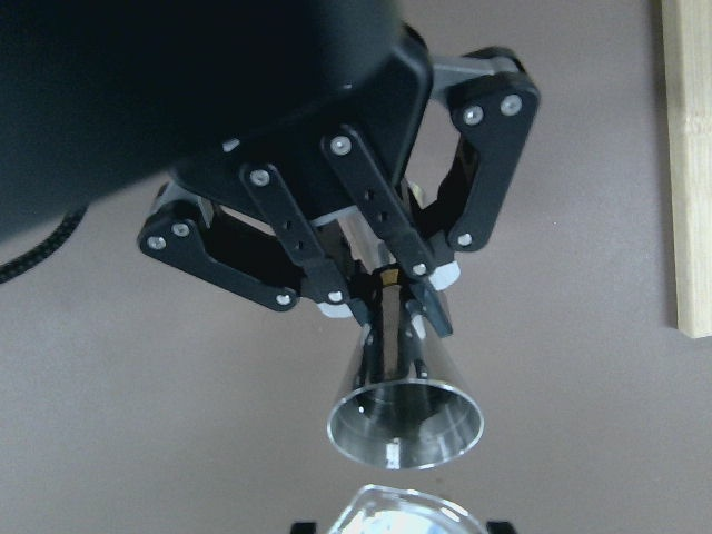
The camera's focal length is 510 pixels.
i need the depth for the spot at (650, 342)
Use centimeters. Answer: 36.6
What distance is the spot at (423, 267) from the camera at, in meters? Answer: 0.171
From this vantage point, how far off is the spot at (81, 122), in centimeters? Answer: 6.5
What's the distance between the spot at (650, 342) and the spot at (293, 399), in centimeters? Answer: 26.1
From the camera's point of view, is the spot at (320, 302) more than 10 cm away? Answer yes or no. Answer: yes
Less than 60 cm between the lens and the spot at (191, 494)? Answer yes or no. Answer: yes
